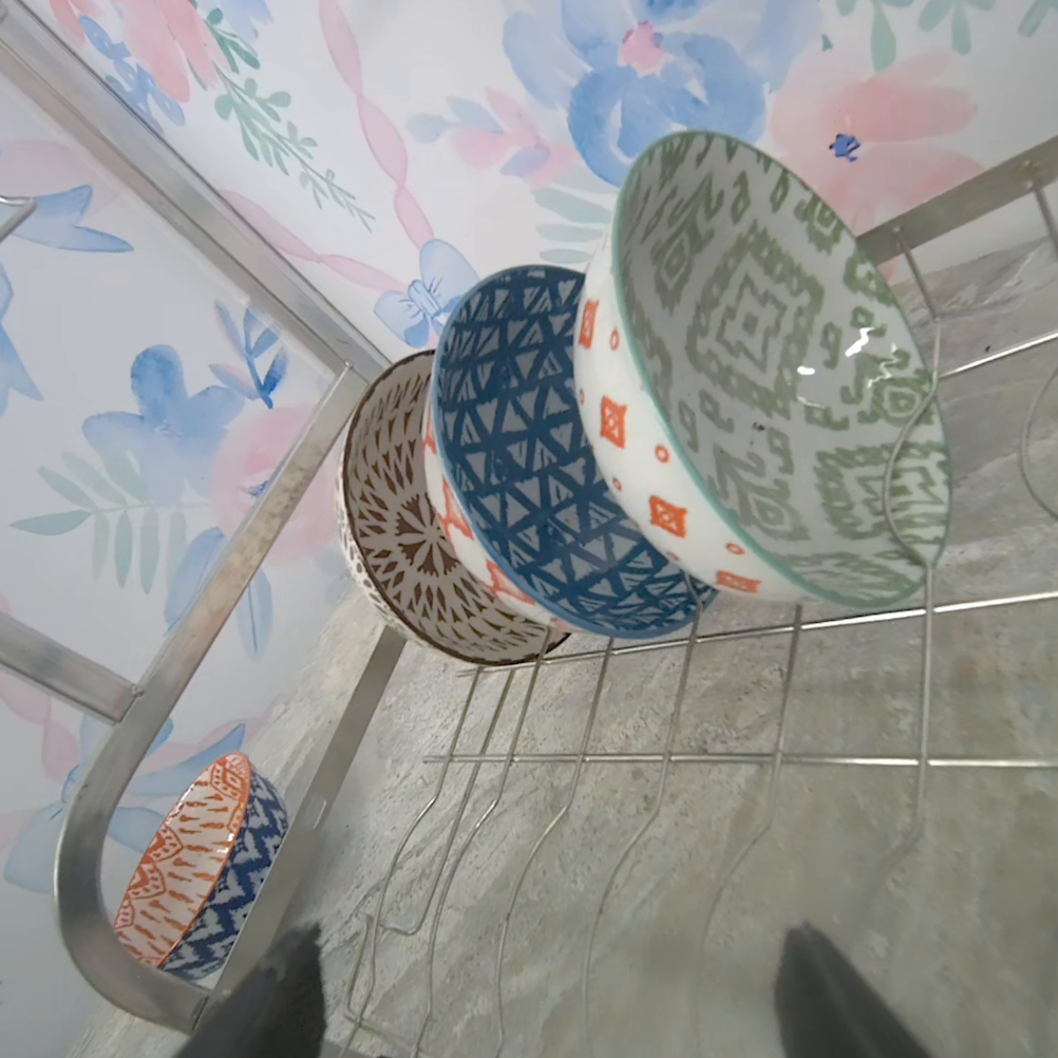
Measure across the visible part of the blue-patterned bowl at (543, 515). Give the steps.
Actual size ~ 10.6 cm
Edges: (476, 288), (623, 638)
Size in the image = sqrt((623 - 476)**2 + (638 - 288)**2) = 380 px
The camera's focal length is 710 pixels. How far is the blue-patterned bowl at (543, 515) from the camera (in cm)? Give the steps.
Depth = focal length * actual size / size in the image = 710 * 10.6 / 380 = 19.8 cm
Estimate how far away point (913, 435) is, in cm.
20.6
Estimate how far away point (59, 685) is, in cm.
22.1
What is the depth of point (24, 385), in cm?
51.4
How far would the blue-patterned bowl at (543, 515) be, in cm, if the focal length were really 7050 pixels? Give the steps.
Depth = focal length * actual size / size in the image = 7050 * 10.6 / 380 = 196.7 cm
